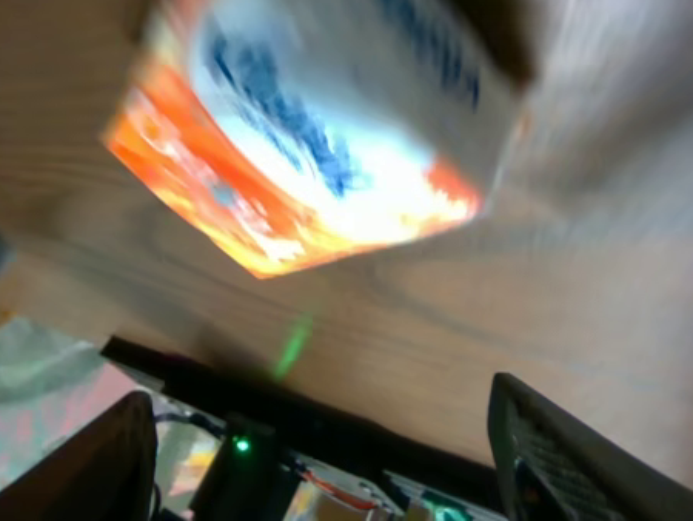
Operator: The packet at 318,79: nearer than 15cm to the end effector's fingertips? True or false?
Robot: True.
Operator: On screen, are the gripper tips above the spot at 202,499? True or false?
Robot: True.
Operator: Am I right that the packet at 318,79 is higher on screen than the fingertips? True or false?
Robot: True.
